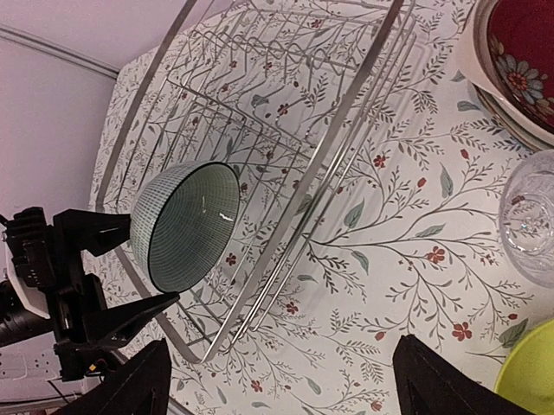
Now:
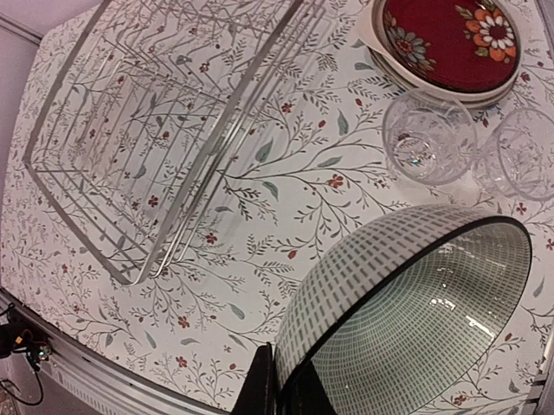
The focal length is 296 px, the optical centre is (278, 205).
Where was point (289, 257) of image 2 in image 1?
[376, 338]
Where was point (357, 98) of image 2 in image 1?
[462, 149]
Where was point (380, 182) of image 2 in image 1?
[488, 258]
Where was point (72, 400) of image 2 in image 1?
out of view
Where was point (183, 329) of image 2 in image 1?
[256, 393]
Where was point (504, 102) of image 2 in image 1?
out of view
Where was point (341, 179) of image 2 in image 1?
[442, 252]
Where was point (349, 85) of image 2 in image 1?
[452, 131]
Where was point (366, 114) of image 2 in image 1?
[474, 170]
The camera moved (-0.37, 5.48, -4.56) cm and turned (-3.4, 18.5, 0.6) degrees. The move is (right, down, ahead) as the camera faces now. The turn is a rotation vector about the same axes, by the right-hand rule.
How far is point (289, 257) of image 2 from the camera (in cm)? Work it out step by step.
Match in image 1: (376, 338)
Lens distortion: too large to triangulate
Depth ≈ 32.7 cm
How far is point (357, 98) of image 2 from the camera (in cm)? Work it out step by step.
Match in image 1: (462, 149)
Lens distortion: too large to triangulate
Depth ≈ 31.7 cm
